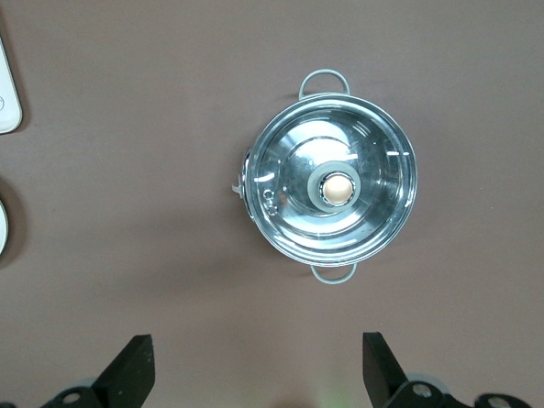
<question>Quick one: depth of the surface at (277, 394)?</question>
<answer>68.3 centimeters.</answer>
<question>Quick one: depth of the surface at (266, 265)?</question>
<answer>64.7 centimeters.</answer>
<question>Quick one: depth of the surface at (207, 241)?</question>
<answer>64.2 centimeters.</answer>
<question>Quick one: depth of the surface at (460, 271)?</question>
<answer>64.3 centimeters.</answer>
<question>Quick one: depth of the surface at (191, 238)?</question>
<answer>64.1 centimeters.</answer>
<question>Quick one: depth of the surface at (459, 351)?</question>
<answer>66.6 centimeters.</answer>
